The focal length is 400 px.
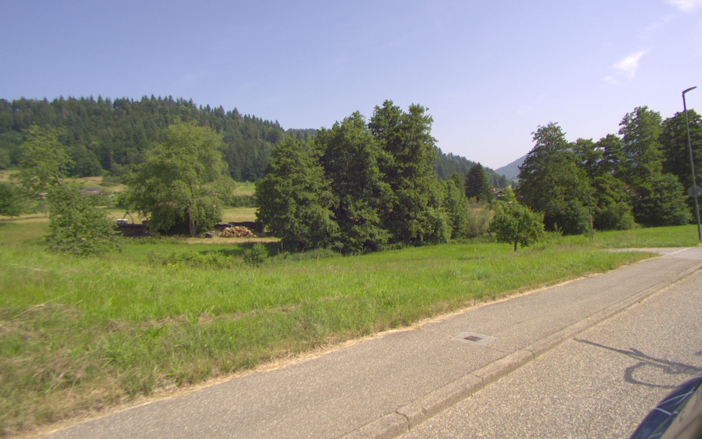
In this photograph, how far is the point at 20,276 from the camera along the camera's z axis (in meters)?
4.71

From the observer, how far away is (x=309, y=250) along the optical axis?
164ft

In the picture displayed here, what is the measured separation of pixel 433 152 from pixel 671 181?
155 ft

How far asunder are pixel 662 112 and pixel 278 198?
245ft

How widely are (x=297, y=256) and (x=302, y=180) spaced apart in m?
9.09

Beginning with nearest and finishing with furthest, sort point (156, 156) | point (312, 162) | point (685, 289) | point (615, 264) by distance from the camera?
point (685, 289) < point (615, 264) < point (312, 162) < point (156, 156)

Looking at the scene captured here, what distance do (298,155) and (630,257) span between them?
40190mm

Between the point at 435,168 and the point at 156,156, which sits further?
the point at 156,156

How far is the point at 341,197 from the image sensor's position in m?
52.1

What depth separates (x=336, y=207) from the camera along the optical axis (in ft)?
180

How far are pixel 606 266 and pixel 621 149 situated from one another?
75.9 meters

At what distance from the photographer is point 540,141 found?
64837 mm

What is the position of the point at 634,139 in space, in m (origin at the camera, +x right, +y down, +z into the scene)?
(54.60, -14.91, 78.19)

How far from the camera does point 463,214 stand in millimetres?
56851

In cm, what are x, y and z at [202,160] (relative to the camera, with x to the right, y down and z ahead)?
(-2528, -970, 6761)

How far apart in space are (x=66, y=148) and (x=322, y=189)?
27.8 metres

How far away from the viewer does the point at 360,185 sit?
52697 mm

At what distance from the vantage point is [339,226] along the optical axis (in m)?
50.4

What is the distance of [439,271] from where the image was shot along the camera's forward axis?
8502mm

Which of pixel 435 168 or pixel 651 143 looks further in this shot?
pixel 651 143

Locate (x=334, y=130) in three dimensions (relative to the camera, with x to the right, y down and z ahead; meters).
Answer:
(-2.19, -11.56, 53.85)

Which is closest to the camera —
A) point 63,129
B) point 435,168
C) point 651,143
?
point 63,129

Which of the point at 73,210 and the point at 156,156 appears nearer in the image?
the point at 73,210
